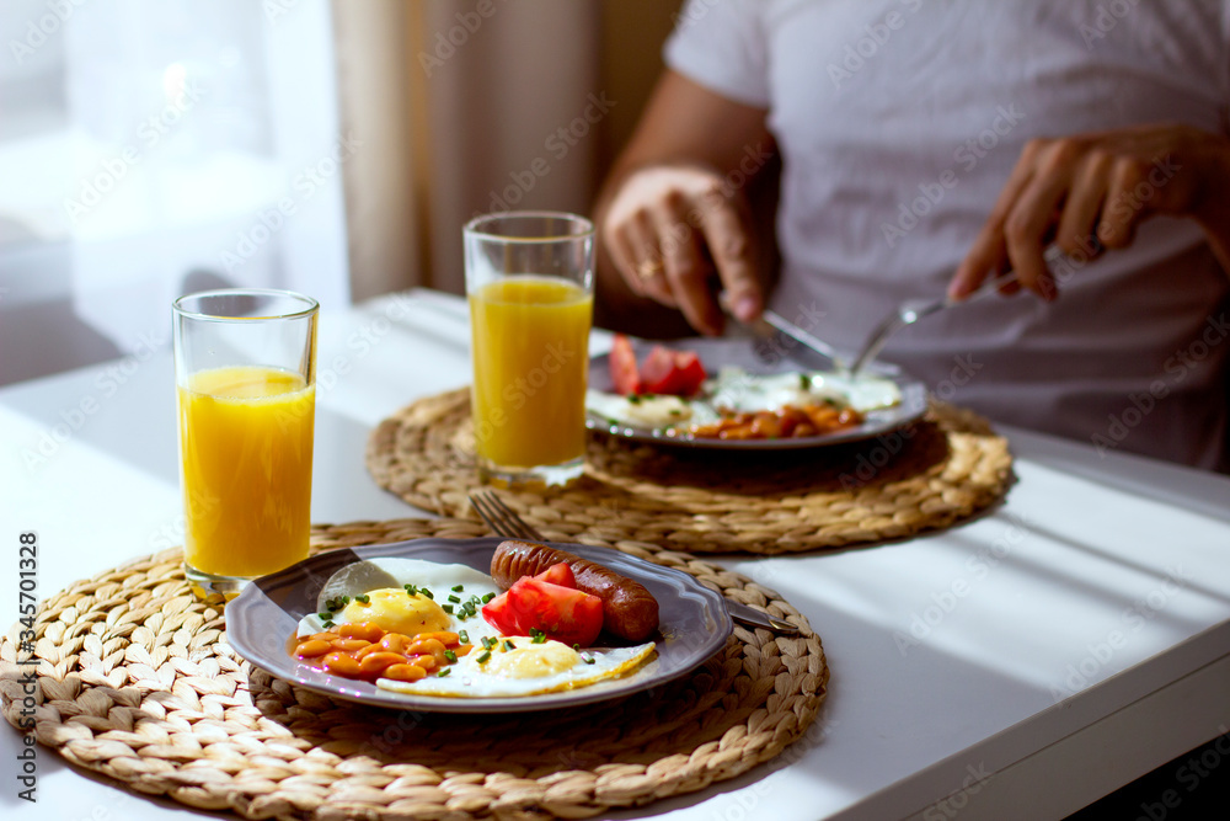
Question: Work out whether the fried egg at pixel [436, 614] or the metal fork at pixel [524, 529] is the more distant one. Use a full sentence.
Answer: Seen from the camera, of the fried egg at pixel [436, 614] and the metal fork at pixel [524, 529] the further one is the metal fork.

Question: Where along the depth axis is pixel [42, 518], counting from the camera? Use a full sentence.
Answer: The distance from the camera to pixel [42, 518] is 102.1 cm.

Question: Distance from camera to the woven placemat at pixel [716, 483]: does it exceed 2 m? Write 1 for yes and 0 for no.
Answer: 0

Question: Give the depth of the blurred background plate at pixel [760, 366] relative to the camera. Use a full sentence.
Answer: Seen from the camera, the blurred background plate at pixel [760, 366] lies at a depth of 130.0 cm.

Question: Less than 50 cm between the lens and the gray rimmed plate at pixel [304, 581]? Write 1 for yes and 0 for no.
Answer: 0

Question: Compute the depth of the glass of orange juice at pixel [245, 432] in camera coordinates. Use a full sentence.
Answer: In camera coordinates, the glass of orange juice at pixel [245, 432] has a depth of 90.3 cm.

